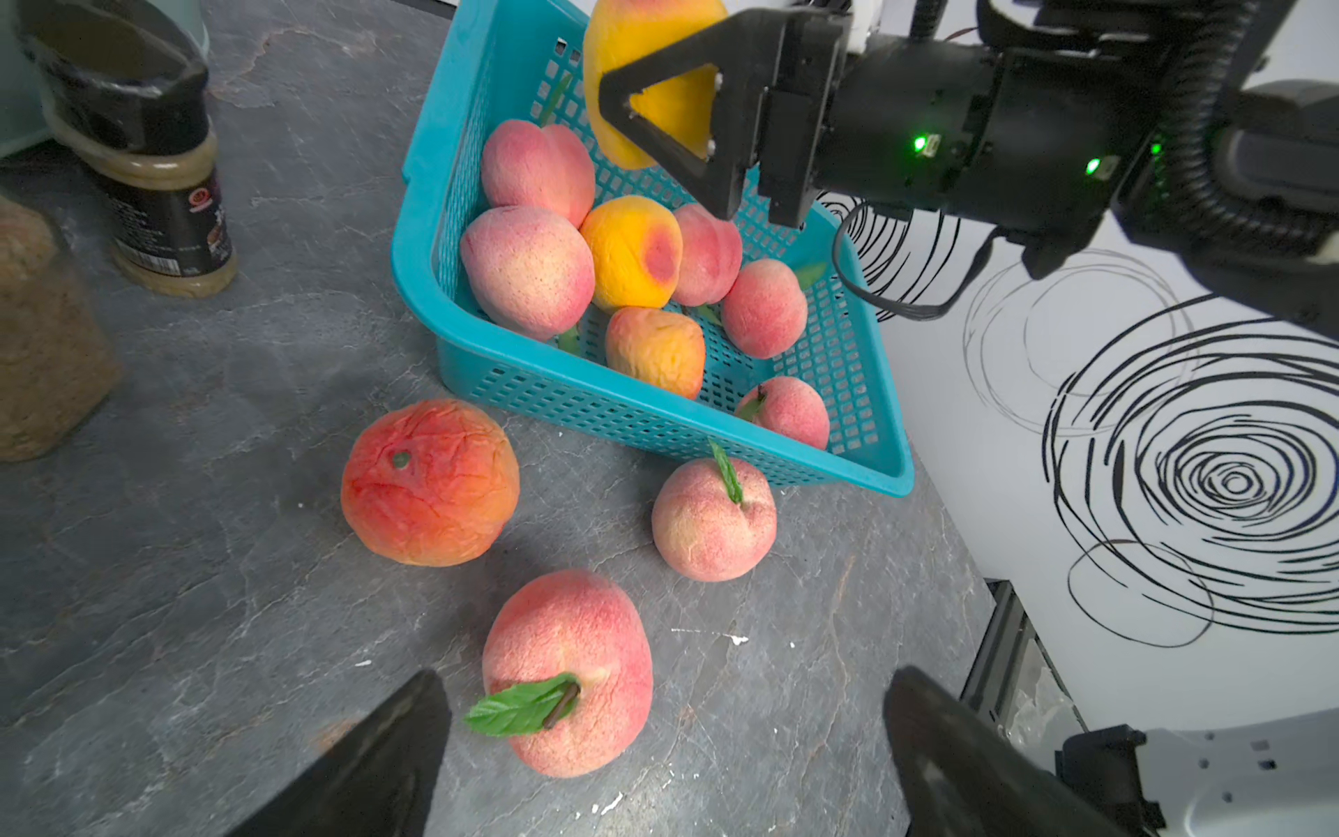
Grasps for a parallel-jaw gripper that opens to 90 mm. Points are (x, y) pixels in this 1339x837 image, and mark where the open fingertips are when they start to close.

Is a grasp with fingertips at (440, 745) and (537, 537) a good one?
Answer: No

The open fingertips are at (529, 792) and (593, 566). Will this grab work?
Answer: Yes

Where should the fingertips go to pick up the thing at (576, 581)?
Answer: [[564, 795], [568, 559]]

